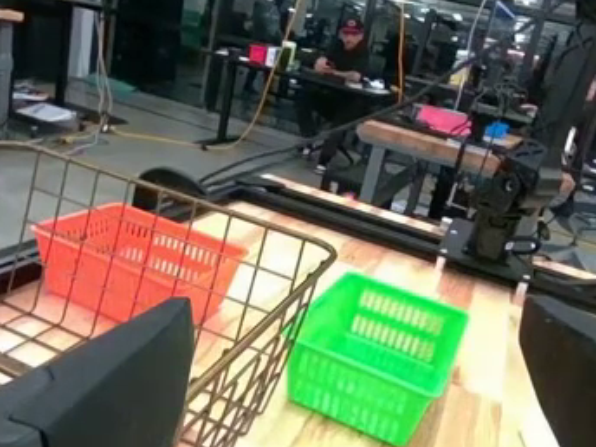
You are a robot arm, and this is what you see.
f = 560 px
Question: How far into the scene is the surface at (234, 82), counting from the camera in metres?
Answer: 3.86

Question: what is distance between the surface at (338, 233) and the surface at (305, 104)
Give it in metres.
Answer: 2.90

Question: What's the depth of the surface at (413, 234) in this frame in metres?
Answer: 0.82

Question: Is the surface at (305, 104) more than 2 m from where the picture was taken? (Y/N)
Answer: Y.

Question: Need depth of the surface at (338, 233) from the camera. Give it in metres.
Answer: 0.79

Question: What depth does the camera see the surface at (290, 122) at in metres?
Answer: 3.97

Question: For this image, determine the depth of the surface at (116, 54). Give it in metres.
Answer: 4.40

